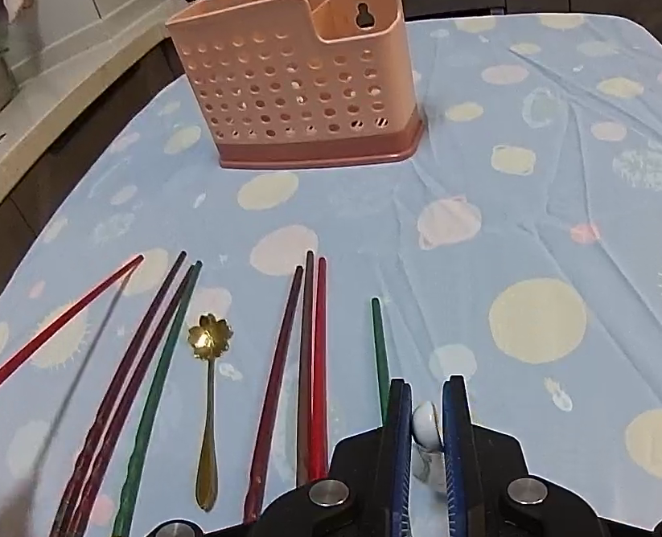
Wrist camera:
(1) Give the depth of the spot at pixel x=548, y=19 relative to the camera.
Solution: 52.6 cm.
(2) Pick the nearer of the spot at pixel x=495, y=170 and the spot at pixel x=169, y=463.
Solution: The spot at pixel x=169, y=463.
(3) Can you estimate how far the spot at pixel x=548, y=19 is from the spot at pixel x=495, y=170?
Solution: 33.9 cm.
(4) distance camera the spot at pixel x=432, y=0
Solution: 80.0 cm.
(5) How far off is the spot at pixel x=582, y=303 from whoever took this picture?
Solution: 24.2 cm.
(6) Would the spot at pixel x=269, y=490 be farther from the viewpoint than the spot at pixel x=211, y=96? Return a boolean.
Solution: False
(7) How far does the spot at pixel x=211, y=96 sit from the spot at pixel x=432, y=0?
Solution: 59.4 cm.
